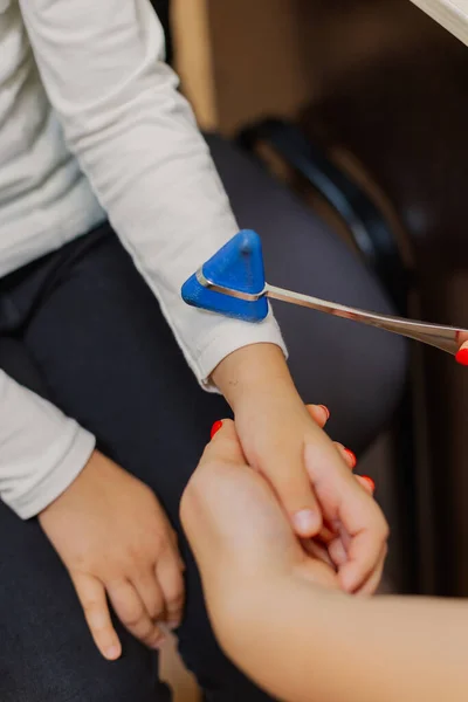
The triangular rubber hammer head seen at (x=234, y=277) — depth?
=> 75.4 cm.
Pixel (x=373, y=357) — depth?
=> 94.6 cm.
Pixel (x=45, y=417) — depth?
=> 87.2 cm.
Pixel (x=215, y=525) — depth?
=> 70.2 cm.
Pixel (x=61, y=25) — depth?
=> 83.0 cm.
